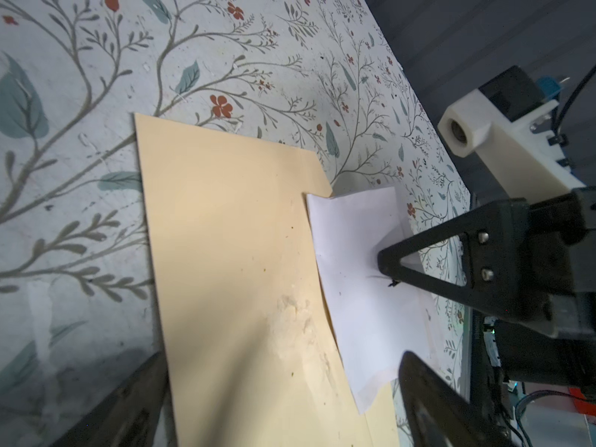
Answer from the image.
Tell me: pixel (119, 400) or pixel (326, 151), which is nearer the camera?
pixel (119, 400)

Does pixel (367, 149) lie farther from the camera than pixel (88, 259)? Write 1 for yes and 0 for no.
1

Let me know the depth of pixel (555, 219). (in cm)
14.3 cm

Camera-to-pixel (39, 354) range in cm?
7.4 cm

